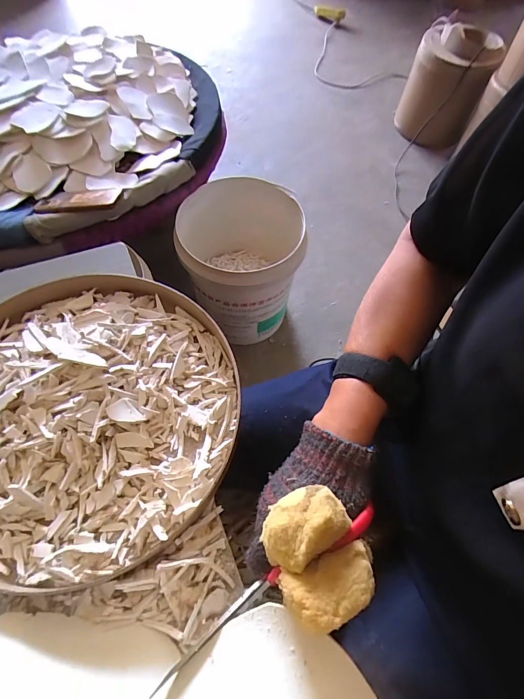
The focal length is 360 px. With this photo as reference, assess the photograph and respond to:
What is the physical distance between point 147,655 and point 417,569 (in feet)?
0.827

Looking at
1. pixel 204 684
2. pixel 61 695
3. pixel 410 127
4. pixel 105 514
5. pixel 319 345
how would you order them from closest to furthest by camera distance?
pixel 204 684 < pixel 61 695 < pixel 105 514 < pixel 319 345 < pixel 410 127

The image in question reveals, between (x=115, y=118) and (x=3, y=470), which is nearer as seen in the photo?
(x=3, y=470)

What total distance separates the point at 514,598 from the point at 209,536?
230mm

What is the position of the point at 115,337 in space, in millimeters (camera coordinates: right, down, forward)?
(-158, -13, 385)

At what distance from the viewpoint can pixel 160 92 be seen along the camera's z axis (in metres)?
0.865

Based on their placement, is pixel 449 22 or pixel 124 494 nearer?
pixel 124 494

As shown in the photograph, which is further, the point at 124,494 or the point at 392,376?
the point at 124,494

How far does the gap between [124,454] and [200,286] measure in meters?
0.525

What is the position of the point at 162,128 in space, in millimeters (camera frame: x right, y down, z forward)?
(-226, -498, 805)

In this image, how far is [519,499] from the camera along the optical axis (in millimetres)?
216

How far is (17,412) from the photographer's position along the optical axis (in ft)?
1.121

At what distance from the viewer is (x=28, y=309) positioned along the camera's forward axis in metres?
0.410

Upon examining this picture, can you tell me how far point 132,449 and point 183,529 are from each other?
0.089m

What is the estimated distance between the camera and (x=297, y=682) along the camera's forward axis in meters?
0.221

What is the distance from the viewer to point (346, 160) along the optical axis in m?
1.298

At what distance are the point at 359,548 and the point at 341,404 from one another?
0.104 meters

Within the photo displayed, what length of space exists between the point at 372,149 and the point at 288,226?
0.647m

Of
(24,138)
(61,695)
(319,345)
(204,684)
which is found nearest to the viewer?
(204,684)

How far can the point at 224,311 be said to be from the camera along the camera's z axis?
875 mm

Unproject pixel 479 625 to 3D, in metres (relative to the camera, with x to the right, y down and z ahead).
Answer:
(0.164, 0.208, 0.268)

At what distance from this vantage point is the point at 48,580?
29.6 cm

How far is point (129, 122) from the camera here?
2.608ft
